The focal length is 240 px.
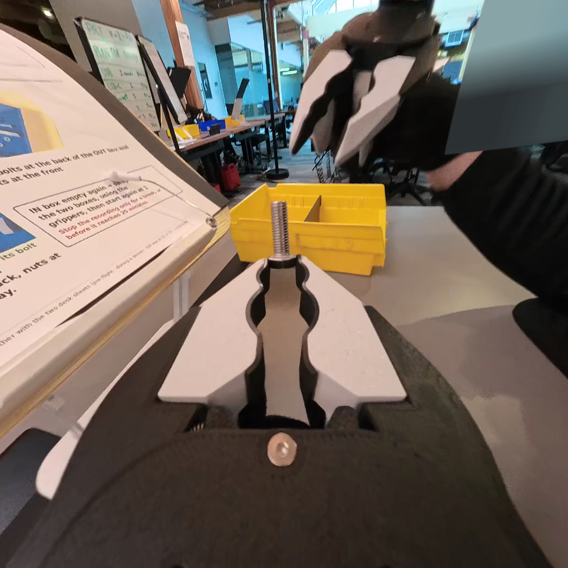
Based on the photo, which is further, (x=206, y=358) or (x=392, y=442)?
(x=206, y=358)

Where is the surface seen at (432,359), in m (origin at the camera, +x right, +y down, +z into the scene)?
(0.182, 0.093, 0.293)

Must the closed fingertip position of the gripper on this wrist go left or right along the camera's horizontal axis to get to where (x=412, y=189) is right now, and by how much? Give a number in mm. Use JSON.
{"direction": "right", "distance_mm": 1282}

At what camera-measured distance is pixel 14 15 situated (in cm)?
451.8

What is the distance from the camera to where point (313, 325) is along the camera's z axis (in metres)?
0.086

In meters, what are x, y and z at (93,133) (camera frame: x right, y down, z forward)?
(-0.178, -0.140, 0.222)

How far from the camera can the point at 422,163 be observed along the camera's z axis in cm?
27.7

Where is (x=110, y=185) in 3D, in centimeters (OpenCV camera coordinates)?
(-15.2, -8.6, 20.8)

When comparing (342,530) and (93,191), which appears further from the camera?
(93,191)

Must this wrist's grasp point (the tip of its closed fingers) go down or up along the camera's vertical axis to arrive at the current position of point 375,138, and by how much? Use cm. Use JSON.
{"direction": "up", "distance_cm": 13.4}

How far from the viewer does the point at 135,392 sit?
0.064 metres

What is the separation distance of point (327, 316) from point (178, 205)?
216 millimetres

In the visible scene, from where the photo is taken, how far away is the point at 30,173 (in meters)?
0.173

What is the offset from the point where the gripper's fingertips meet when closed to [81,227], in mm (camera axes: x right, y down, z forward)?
(-150, -27, 25)

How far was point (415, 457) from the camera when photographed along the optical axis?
0.048 metres

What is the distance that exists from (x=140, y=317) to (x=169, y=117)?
4.208ft

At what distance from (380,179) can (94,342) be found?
338.5 centimetres

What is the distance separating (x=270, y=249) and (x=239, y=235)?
0.216 ft

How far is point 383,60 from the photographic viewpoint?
19.4 centimetres

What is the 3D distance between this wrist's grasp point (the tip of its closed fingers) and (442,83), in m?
0.246

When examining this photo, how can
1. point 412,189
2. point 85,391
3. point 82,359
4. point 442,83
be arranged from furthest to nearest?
point 412,189 → point 85,391 → point 442,83 → point 82,359

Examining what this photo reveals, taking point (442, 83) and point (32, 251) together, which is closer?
point (32, 251)

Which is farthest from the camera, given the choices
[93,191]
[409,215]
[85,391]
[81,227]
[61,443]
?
[409,215]

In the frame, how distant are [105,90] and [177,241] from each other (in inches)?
8.10

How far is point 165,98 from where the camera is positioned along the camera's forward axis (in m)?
1.112

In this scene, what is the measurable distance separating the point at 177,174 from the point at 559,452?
0.456 metres

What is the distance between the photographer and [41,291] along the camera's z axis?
143 millimetres
